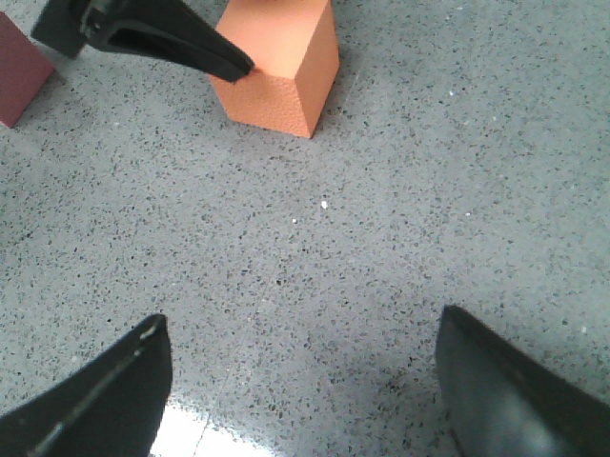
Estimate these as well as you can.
(1) Horizontal alignment with the pink cube near (26, 69) requires moving which way, left or right?
Solution: Left.
(2) Say the depth of the orange cube near (289, 35). A rough figure will do.
Solution: Roughly 27 cm.
(3) left/right distance from the fingertips to the orange cube near (289, 35)
A rough figure will do.
Solution: Left by 1 cm.
